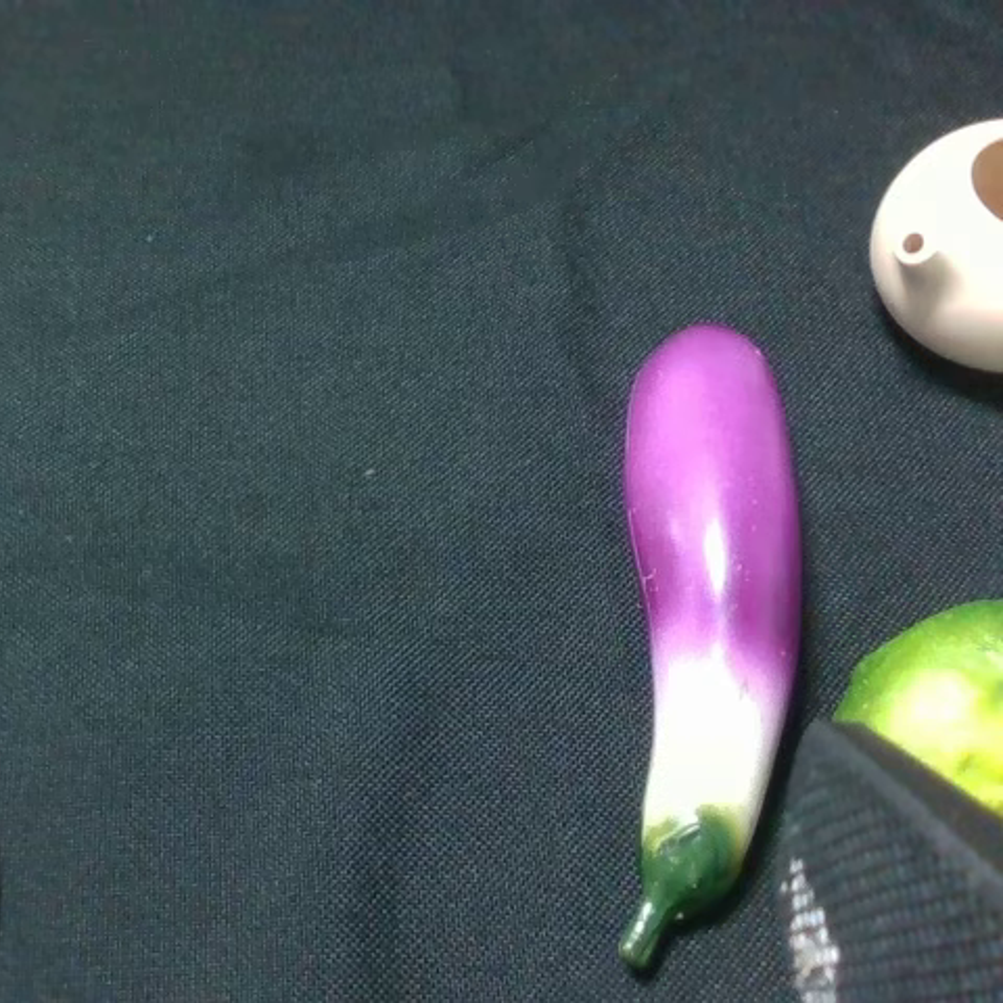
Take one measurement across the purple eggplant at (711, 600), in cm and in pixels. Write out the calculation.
True size ≈ 17.8 cm
Edges: (709, 906), (714, 327)
Size in pixels = √((714 - 709)² + (906 - 327)²) = 579 px
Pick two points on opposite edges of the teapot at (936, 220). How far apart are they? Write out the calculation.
True size ≈ 7.0 cm
Edges: (936, 141), (936, 352)
Size in pixels = 352 - 141 = 211 px
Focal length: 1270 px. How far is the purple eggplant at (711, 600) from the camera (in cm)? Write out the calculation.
Depth = focal length · true size / size in pixels = 1270 · 17.8 / 579 = 39.0 cm
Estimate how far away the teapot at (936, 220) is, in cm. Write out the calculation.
Depth = focal length · true size / size in pixels = 1270 · 7.0 / 211 = 42.1 cm
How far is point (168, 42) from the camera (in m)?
0.54
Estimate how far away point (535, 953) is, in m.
0.34
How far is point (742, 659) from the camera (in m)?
0.35
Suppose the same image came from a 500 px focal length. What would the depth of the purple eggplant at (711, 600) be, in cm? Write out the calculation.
Depth = focal length · true size / size in pixels = 500 · 17.8 / 579 = 15.4 cm
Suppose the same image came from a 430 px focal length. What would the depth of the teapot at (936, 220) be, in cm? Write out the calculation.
Depth = focal length · true size / size in pixels = 430 · 7.0 / 211 = 14.3 cm
